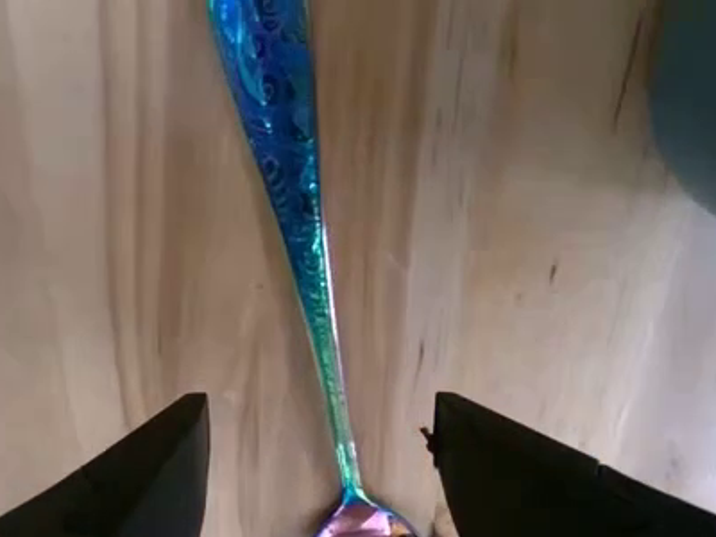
Tell me whether the iridescent spoon at (x=308, y=281) is above or below the gripper axis in the wrist view, and how far. Give it in cm. Answer in JSON. Use signs: + is down.
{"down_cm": -2.0}

What lateral offset separates the iridescent spoon at (x=308, y=281) from the gripper's fingertips? Give it in cm. Answer in JSON. Count right as positive.
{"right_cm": -0.3}

Looking down the gripper's axis, how far ahead of the tips is the iridescent spoon at (x=308, y=281)? Give it in cm. Answer in JSON.
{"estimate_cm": 1.9}

